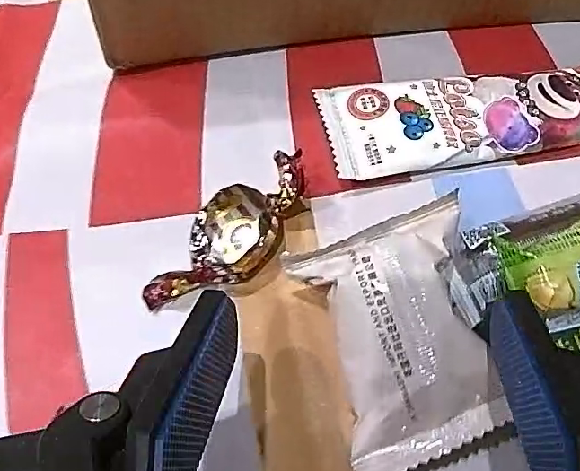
The 3D distance between pixel (285, 112) and pixel (505, 237) comes to 3in.
The distance of pixel (382, 213) from pixel (245, 464) is about 3in.
Seen from the camera, of pixel (382, 213) and pixel (505, 237) the further one is pixel (382, 213).
Of pixel (522, 73) and pixel (381, 347), the one nearer the lens is pixel (381, 347).
